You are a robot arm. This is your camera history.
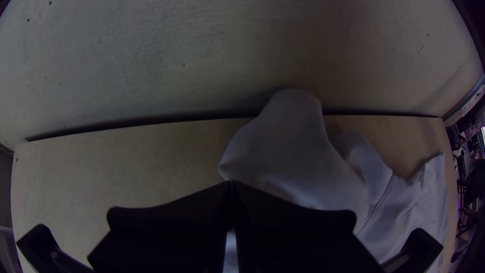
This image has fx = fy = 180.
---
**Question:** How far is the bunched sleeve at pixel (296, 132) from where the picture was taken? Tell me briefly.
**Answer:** 0.138 m from the camera.

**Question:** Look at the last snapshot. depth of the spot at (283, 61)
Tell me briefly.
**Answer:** It's about 0.125 m away.

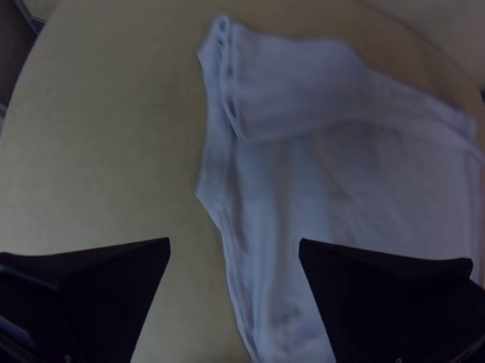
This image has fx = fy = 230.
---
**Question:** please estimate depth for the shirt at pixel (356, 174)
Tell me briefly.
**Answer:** Estimated at 0.252 m.

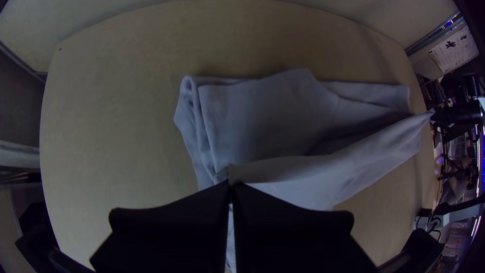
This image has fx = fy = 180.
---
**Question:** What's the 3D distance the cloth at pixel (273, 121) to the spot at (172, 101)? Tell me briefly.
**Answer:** roughly 0.134 m

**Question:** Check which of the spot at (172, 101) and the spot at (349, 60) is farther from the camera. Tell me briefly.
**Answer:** The spot at (349, 60) is further.

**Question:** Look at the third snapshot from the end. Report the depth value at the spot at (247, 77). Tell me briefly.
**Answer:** 0.140 m from the camera.

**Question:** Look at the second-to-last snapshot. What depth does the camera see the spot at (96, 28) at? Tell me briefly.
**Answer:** It's 0.229 m away.

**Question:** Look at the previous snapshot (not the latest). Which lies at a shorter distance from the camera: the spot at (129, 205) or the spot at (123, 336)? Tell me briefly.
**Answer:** The spot at (123, 336) is closest.

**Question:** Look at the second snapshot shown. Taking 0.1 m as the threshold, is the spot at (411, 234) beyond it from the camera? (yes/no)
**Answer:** Yes

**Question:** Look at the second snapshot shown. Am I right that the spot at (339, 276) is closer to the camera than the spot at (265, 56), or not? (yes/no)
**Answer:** Yes

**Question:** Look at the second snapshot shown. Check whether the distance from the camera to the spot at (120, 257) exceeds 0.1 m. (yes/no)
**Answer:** No

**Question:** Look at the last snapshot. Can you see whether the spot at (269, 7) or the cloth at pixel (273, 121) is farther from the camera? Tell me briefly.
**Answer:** I'd go with the spot at (269, 7).

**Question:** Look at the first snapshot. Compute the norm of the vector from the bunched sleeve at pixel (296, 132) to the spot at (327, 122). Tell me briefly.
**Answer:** Around 0.066 m, point to point.

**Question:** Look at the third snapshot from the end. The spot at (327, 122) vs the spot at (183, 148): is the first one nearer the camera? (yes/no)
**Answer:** No

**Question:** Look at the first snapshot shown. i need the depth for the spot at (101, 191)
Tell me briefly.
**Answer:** Around 0.120 m.

